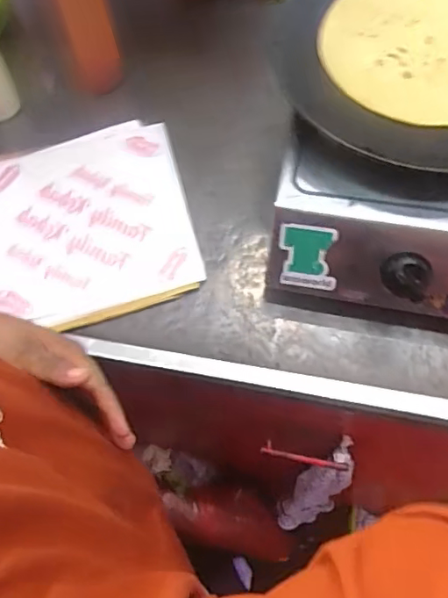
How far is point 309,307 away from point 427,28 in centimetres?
33.2

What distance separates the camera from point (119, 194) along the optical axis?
69.1 cm

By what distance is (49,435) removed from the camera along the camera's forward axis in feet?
1.313

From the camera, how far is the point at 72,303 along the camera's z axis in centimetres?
62.7

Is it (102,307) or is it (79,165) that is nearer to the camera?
(102,307)

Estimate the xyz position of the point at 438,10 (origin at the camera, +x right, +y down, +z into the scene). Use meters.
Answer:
(0.239, -0.320, 0.605)

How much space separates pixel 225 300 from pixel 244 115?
0.278m

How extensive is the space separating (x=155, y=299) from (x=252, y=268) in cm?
11.9

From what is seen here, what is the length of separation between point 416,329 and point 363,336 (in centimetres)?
5.7

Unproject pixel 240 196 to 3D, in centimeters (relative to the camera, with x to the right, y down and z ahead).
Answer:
(2.1, -13.1, 69.4)

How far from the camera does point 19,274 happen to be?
64.5 centimetres

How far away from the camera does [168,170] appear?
2.294 feet

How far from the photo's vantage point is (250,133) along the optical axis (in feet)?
2.377

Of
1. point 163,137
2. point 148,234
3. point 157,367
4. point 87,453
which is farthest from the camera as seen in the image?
point 163,137

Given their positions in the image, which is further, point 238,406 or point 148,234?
point 238,406

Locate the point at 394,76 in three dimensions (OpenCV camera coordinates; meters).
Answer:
(0.178, -0.232, 0.570)

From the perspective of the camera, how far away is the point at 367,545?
0.983 feet

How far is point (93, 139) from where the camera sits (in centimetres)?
73.7

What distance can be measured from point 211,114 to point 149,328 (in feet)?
1.067

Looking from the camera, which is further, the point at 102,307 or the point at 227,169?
the point at 227,169

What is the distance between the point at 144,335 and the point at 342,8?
422 millimetres

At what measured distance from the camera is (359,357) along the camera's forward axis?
23.49 inches

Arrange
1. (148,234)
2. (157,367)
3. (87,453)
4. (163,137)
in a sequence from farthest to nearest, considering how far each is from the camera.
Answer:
(163,137), (148,234), (157,367), (87,453)
